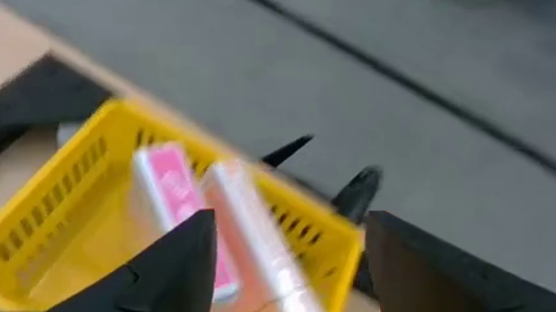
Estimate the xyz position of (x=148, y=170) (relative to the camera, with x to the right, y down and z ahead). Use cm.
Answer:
(-5.1, 0.6, 16.0)

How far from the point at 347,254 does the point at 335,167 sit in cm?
123.9

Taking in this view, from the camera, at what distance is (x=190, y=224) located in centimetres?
9.3

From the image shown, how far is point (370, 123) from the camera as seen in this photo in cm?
160.7

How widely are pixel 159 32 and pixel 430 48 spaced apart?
1253 millimetres

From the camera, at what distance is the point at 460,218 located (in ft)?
4.82

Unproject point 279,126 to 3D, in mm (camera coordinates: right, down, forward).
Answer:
(2, -104, 1481)

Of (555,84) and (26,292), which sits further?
(555,84)

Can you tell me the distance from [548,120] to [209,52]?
61.09 inches

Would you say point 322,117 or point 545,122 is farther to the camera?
point 545,122

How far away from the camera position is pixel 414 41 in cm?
200.2

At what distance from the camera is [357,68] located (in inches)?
69.84

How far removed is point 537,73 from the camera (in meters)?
2.13

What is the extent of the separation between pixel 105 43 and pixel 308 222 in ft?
4.80

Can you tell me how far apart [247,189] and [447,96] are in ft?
5.94

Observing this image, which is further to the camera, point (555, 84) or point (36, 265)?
point (555, 84)

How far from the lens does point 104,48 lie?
4.751ft

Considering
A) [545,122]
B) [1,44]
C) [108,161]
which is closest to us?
[108,161]

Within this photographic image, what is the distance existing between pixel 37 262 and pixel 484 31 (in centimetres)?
245.1

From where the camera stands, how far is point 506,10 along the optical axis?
7.876ft

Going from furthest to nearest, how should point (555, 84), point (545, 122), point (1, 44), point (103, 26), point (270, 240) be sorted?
point (555, 84) → point (545, 122) → point (103, 26) → point (1, 44) → point (270, 240)

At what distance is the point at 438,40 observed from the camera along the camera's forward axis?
6.774 ft

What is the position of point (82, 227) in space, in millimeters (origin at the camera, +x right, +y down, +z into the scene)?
(-110, 41, 229)
